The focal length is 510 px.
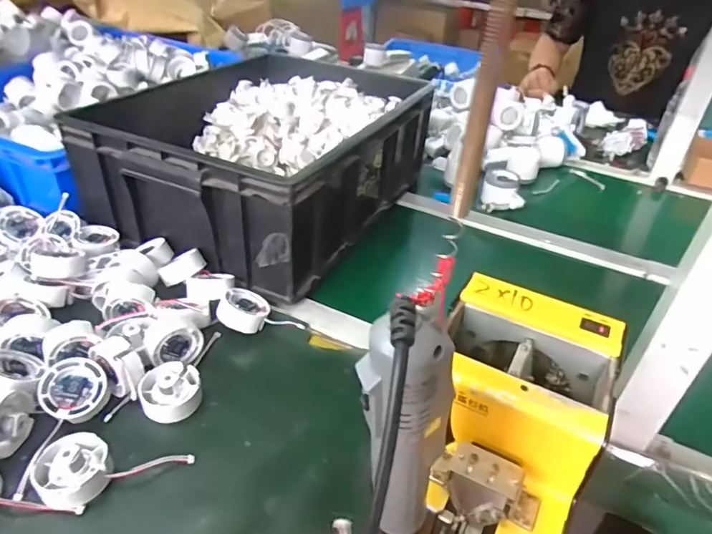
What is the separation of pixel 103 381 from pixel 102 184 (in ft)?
0.974

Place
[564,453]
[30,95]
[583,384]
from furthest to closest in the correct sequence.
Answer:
[30,95] → [583,384] → [564,453]

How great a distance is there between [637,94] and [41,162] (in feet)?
4.856

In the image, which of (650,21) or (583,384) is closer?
(583,384)

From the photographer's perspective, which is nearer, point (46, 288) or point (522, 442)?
point (522, 442)

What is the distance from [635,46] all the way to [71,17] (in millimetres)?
1383

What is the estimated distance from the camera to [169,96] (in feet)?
2.727

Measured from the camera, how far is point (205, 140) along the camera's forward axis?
31.86 inches

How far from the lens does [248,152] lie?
785 mm

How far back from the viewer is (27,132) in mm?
739

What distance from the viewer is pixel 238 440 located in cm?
46.0

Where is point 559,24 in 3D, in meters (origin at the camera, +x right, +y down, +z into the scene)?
(0.596, -0.712, 1.483)

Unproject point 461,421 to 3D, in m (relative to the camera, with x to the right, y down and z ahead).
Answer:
(0.074, 0.109, 0.355)

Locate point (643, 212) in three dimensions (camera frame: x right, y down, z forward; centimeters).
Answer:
(56.2, -10.7, 98.7)

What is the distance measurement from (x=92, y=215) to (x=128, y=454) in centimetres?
38.5

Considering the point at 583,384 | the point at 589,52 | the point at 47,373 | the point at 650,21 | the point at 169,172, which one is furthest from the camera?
the point at 589,52

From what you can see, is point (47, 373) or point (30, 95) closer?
point (47, 373)

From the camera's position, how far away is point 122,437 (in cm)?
45.8

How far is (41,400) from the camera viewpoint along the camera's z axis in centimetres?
45.2

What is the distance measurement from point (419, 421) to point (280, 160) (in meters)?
0.612

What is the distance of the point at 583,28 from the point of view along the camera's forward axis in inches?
58.33

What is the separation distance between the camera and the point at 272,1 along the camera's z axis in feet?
5.718

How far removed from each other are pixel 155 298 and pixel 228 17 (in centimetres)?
140.5
